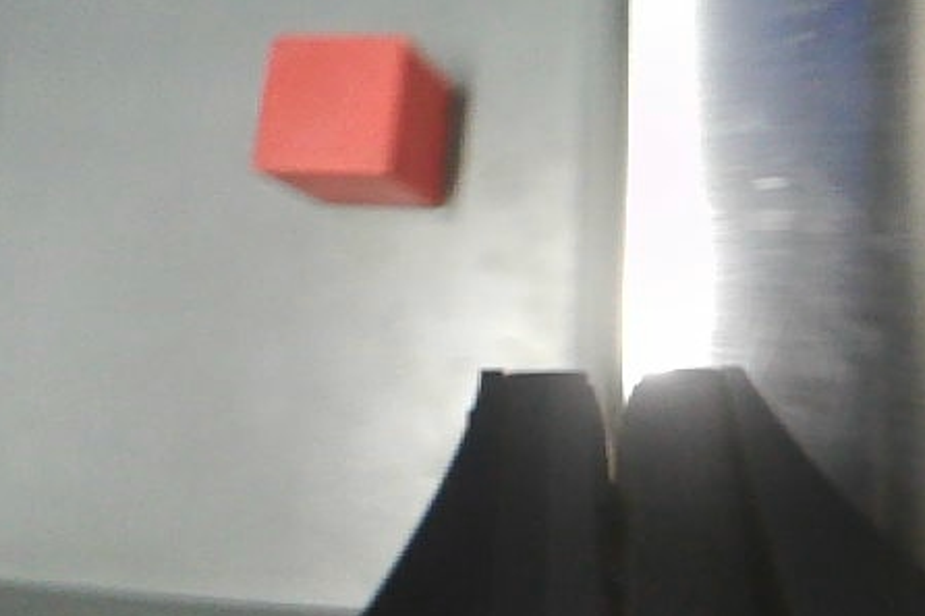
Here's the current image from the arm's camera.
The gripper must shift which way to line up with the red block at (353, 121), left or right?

Left

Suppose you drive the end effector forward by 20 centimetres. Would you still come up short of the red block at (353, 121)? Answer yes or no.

No

